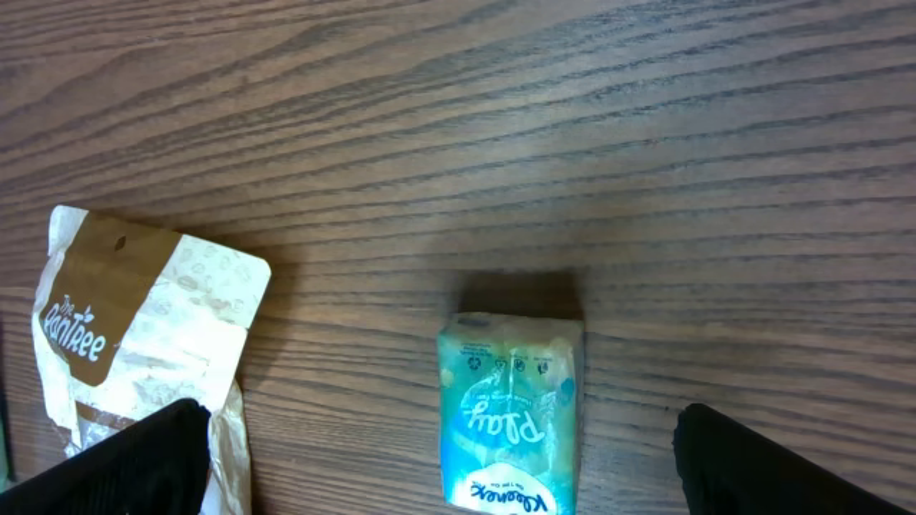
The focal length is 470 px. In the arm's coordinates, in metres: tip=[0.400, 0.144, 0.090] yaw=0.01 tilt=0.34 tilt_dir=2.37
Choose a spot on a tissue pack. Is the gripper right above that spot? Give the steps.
Tissue pack: pixel (514, 417)
Where the gripper would land: (506, 314)
Offset right in the image ≈ 0.007 m
Offset up in the image ≈ -0.028 m
Image right, in the arm's axes = (cos(yaw), sin(yaw)) = (cos(0.01), sin(0.01)) = (1.000, 0.010)
Image up, in the arm's axes = (-sin(yaw), cos(yaw)) = (-0.010, 1.000)
Move = offset right · image right + offset up · image up = 0.007 · (1.000, 0.010) + (-0.028) · (-0.010, 1.000) = (0.007, -0.028) m
Goal = tip + move = (0.400, 0.144) + (0.007, -0.028) = (0.407, 0.116) m
Length of the move = √(0.007² + (-0.028)²) = 0.029 m
Lined up (within 0.02 m)? 0.029 ≥ 0.02, so no
